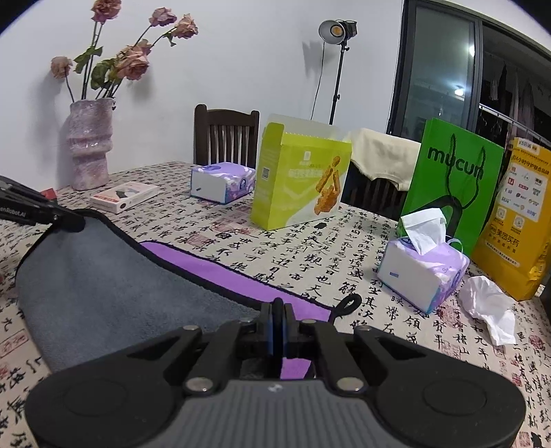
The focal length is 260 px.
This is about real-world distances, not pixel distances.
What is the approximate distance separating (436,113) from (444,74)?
35.2 cm

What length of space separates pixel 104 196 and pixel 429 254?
0.579m

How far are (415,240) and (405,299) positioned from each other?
3.18 inches

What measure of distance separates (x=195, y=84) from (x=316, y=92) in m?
1.068

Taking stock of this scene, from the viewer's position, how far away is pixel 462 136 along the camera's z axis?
1.150 ft

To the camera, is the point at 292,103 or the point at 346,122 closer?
the point at 292,103

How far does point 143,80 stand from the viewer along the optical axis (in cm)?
61.6

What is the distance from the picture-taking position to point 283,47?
3.791 feet

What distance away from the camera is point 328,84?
1472 millimetres

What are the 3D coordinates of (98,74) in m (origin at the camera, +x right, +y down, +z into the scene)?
(-0.413, -0.404, 0.378)

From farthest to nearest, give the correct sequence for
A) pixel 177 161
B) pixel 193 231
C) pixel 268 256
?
pixel 177 161 > pixel 193 231 > pixel 268 256

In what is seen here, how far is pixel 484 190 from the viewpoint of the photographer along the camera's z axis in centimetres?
35.6

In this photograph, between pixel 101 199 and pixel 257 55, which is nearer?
pixel 101 199

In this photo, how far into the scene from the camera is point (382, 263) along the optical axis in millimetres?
335

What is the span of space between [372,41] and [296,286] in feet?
6.499

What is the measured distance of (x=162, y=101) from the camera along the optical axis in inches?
28.57

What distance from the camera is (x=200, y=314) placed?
16.5cm

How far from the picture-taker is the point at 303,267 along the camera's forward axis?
0.351 m

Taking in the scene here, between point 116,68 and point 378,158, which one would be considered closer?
point 116,68

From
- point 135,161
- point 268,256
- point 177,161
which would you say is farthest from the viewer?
point 177,161

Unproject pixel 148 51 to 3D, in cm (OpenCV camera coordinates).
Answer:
(-32.0, -49.1, 43.7)

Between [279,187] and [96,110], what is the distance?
50.0 cm

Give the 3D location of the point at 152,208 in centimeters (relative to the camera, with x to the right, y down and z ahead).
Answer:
(-24.5, -7.8, 45.7)
